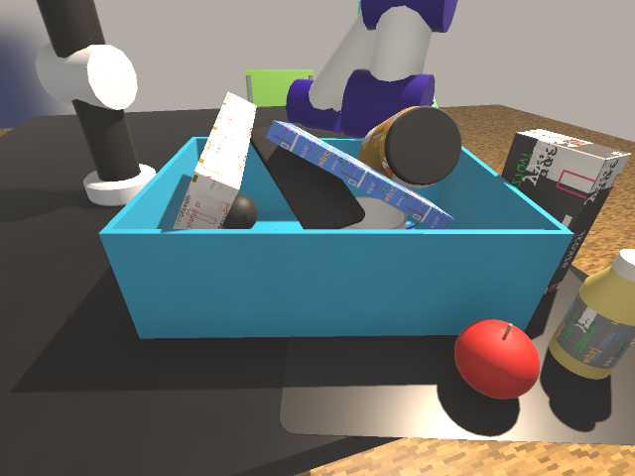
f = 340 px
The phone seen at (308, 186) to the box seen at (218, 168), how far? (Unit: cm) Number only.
11.3
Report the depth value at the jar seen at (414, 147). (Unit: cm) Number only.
35.2
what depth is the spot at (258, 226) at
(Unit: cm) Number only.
50.0
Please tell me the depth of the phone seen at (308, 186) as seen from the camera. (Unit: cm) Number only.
36.3
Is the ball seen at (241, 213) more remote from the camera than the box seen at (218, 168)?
yes
